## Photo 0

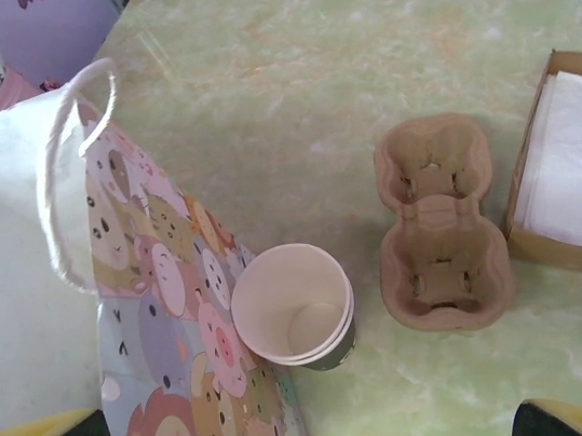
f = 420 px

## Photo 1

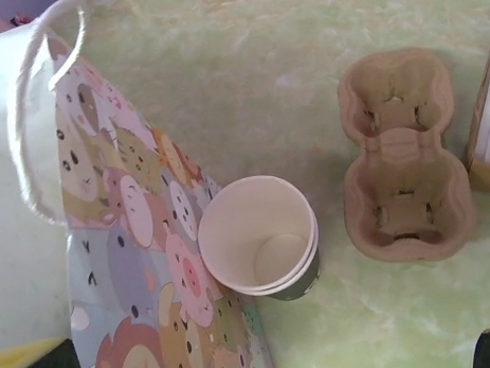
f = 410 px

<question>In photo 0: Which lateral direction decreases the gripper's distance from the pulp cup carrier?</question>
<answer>right</answer>
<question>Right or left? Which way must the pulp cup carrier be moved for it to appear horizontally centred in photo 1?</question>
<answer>left</answer>
